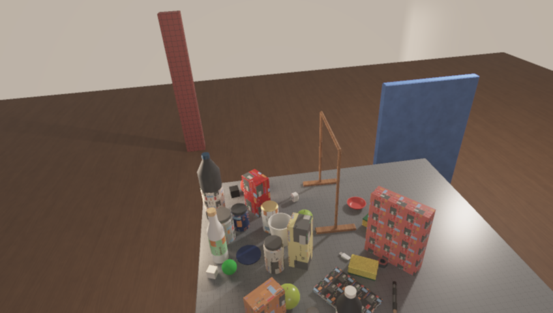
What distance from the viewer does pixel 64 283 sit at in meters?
2.225

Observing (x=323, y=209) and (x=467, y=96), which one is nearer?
(x=323, y=209)

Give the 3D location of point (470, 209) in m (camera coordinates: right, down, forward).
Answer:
(0.811, 0.222, 1.432)

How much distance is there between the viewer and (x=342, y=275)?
3.838 ft

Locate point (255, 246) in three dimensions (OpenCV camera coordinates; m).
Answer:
(-0.079, 0.344, 1.315)

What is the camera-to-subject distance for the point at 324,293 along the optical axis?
111.3 cm

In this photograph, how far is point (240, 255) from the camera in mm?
1278

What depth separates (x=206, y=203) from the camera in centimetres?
140.1

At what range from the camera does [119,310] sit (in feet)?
6.688

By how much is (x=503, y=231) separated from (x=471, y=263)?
152.6cm

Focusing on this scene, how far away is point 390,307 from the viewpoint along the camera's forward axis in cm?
107.4

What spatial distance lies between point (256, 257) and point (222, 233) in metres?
0.169

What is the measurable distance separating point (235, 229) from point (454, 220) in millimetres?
888

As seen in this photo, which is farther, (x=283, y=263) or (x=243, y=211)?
(x=243, y=211)

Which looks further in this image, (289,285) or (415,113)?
(415,113)

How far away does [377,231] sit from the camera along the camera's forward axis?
47.07 inches

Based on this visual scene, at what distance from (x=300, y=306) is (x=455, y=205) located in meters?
0.821
